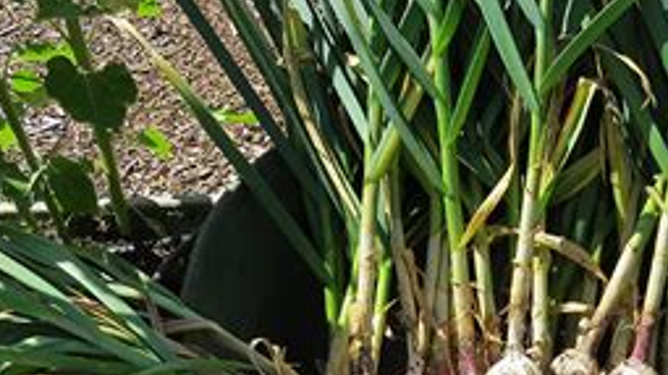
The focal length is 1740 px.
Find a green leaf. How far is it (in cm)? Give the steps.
Location: (92, 93)
Endpoints: (45, 77), (129, 106)
Span in pixels = √((129 - 45)² + (106 - 77)²) = 89 px
Physical span ≈ 10.0 cm
Distance from the camera = focal length × physical span / span in pixels = 1740 × 10.0 / 89 = 195.5 cm
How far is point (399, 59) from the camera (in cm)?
196.4
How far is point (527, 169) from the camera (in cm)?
200.4
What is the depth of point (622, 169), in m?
2.026
